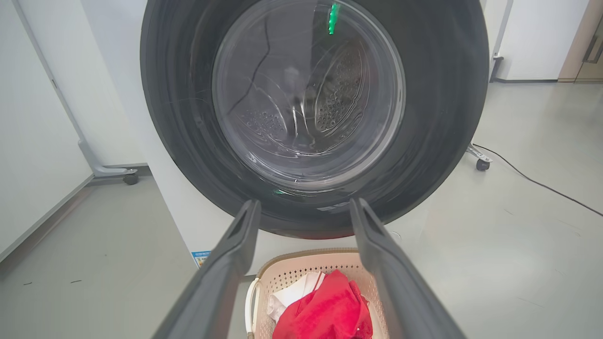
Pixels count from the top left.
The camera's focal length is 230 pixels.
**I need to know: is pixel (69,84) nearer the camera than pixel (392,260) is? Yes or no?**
no

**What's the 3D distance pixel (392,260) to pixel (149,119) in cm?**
They're about 41.3 centimeters apart.

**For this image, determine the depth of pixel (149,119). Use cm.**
36.0 centimeters from the camera.

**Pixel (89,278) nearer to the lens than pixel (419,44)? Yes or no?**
no

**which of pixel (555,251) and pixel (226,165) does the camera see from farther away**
That would be pixel (555,251).

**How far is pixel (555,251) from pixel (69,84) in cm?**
It's about 172.0 centimeters.

